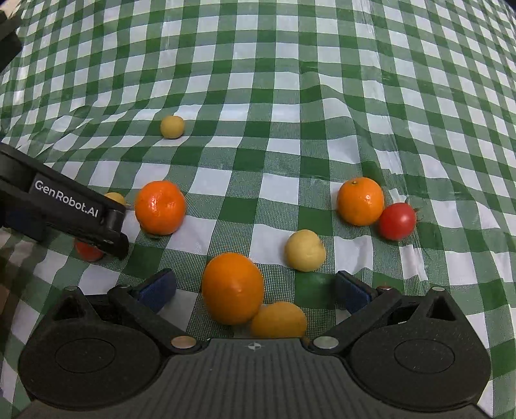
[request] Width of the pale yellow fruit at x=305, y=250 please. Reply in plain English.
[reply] Something like 0.027 m.
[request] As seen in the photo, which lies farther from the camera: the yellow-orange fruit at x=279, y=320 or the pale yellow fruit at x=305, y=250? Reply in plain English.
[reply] The pale yellow fruit lies farther out.
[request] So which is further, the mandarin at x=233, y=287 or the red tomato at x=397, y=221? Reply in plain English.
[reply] The red tomato sits farther back.
